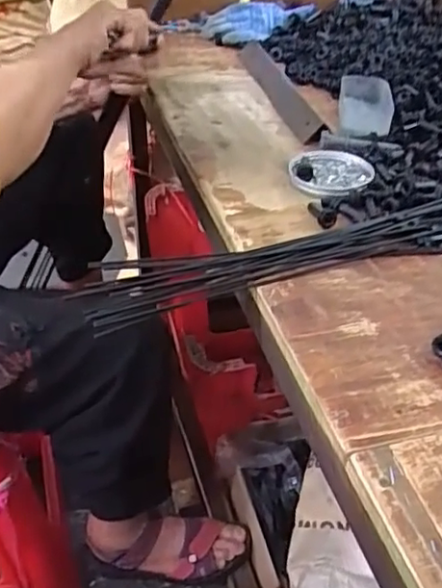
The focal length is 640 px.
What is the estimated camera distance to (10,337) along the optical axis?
0.67 m

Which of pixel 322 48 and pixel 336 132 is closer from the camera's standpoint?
pixel 336 132

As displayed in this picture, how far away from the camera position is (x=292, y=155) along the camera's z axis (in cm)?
73.2

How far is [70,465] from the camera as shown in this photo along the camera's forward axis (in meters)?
0.74

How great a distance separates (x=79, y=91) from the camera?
2.820 feet

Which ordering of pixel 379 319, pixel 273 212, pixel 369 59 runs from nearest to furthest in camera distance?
pixel 379 319 → pixel 273 212 → pixel 369 59

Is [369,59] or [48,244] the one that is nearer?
[369,59]

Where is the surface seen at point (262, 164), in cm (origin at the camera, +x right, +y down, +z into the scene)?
(4.7, -14.5, 72.9)

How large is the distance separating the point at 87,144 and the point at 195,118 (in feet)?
0.67

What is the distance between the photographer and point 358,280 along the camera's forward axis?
553mm

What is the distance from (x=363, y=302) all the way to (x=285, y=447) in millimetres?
587

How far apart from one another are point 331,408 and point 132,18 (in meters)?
0.50

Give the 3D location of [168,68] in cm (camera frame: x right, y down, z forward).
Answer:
(-7.4, -31.8, 93.9)

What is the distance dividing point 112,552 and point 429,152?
694mm

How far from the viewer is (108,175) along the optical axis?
1242mm

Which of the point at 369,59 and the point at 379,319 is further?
the point at 369,59

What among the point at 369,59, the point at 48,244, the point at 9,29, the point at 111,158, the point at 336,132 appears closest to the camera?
the point at 336,132

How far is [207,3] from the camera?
111.3cm

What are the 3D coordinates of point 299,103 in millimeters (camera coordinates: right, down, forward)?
(101, -240, 826)

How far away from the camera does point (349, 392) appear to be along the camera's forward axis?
1.463 feet

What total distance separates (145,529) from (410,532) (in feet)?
2.07

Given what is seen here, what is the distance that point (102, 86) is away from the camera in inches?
33.18

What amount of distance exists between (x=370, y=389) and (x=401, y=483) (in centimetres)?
8.1
